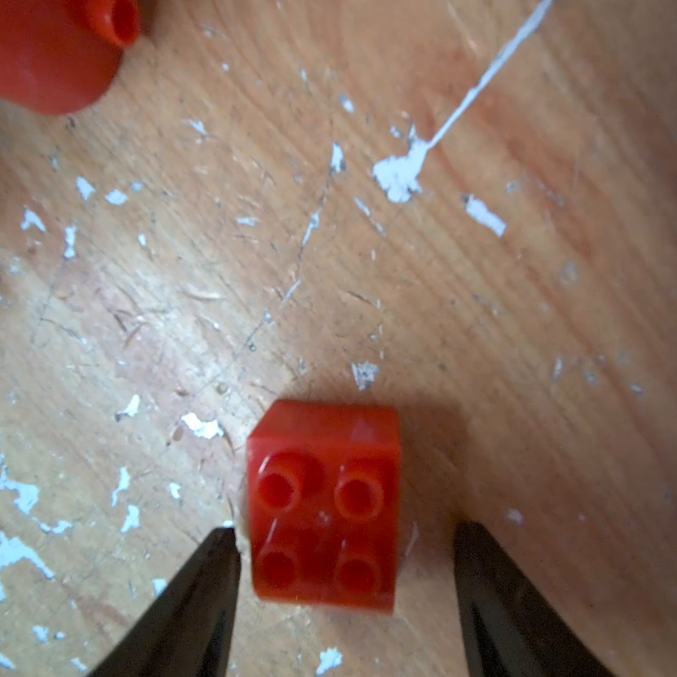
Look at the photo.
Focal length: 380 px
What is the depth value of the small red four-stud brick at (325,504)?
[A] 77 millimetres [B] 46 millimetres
A
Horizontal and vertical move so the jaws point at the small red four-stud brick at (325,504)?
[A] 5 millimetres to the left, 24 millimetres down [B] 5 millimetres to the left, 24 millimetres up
B
